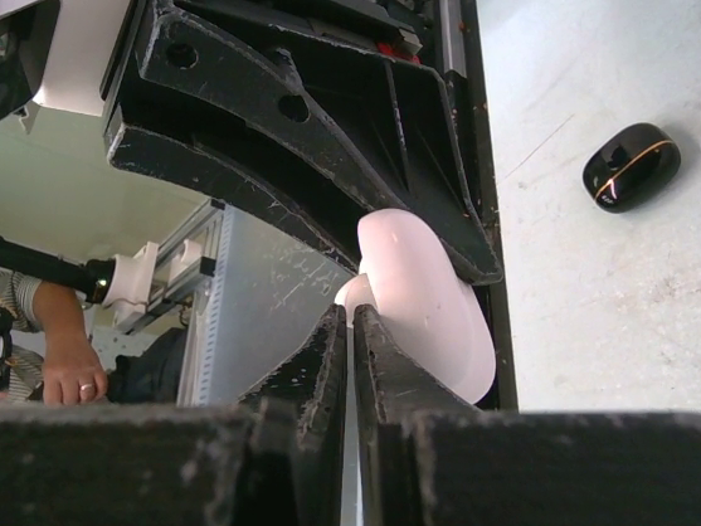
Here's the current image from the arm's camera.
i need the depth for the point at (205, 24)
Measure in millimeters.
135mm
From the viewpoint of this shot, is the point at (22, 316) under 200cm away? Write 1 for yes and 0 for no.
1
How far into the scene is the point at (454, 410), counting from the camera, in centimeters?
7.7cm
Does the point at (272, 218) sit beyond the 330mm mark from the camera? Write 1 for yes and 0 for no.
0
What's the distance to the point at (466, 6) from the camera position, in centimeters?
52.7cm
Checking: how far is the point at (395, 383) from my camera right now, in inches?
3.6in
